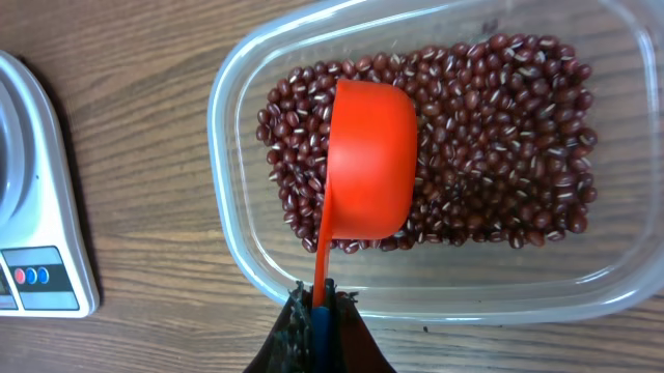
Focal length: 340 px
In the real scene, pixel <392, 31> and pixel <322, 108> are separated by 0.06 m, point to point.
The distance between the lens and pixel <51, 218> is 0.25 m.
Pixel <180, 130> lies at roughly 0.23 m from the camera.
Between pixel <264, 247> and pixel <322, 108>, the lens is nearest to pixel <322, 108>.
